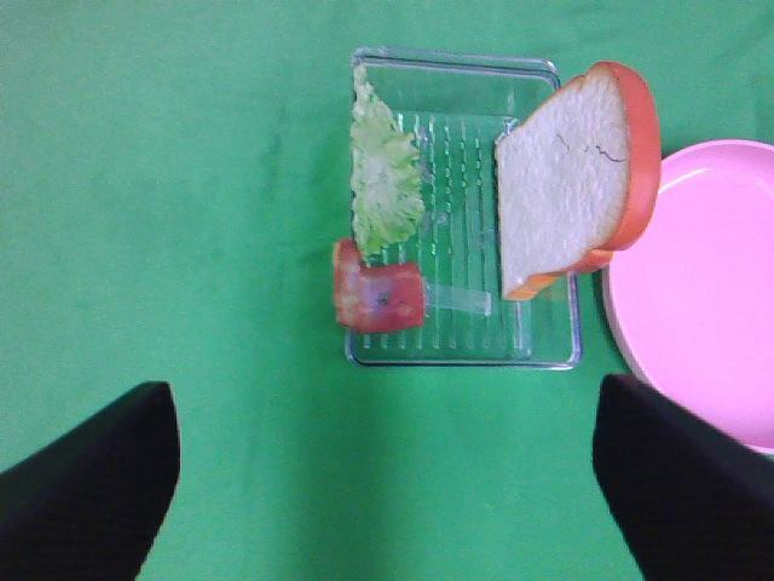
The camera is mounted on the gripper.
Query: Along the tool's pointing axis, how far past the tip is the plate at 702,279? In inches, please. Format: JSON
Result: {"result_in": 11.0}
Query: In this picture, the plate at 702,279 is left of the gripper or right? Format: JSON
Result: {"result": "right"}
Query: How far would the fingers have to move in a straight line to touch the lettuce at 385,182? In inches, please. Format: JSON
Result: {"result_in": 11.1}
